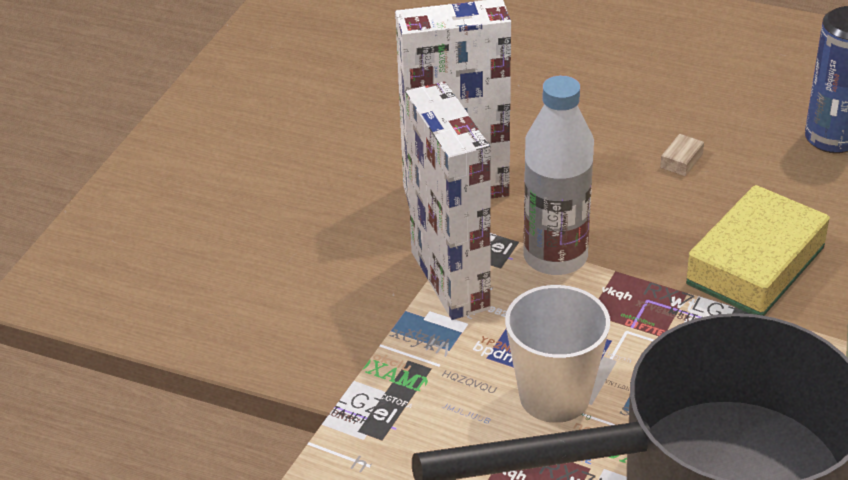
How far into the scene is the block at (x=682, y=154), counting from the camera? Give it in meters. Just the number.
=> 1.49
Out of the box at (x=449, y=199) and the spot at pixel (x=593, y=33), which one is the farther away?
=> spot at pixel (x=593, y=33)
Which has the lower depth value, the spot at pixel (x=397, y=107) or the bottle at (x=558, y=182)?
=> bottle at (x=558, y=182)
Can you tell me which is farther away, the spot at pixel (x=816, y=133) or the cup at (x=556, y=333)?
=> spot at pixel (x=816, y=133)
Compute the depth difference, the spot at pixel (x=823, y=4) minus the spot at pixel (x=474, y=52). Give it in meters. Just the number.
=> 1.94
